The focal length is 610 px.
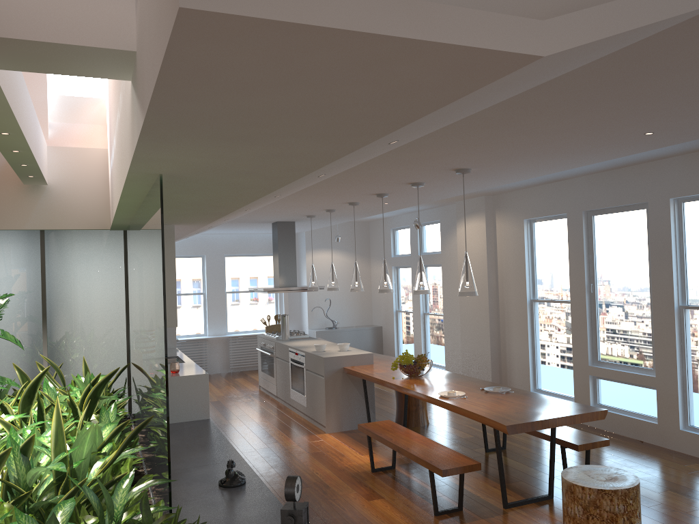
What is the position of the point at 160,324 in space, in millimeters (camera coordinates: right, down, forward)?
(-983, 324, 3143)

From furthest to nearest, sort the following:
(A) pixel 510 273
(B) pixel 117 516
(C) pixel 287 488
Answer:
(A) pixel 510 273
(B) pixel 117 516
(C) pixel 287 488

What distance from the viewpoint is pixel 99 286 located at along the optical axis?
617 centimetres

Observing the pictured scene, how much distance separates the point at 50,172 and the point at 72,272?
1.00 meters

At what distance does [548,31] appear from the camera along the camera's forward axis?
150cm

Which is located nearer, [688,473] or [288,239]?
[688,473]

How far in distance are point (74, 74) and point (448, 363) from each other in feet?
24.9

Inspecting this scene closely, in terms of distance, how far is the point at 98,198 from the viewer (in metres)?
6.11

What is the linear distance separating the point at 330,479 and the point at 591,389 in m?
3.16

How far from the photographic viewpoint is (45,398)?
482 cm

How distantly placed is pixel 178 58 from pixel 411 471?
15.0 ft

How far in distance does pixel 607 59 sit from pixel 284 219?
6460mm

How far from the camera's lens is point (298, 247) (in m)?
11.5

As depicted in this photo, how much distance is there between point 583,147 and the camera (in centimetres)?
399

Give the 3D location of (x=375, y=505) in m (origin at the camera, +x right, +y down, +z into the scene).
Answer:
(0.20, 1.82, 4.52)

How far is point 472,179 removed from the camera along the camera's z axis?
5258mm

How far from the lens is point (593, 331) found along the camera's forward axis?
21.5ft

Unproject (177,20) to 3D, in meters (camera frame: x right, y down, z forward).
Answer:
(-0.34, -0.48, 1.22)

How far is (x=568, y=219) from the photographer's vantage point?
22.2ft

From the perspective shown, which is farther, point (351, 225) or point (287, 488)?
point (351, 225)

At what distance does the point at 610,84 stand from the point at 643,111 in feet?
2.04

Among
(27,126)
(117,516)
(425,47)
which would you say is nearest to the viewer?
(425,47)

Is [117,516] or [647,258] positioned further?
[647,258]
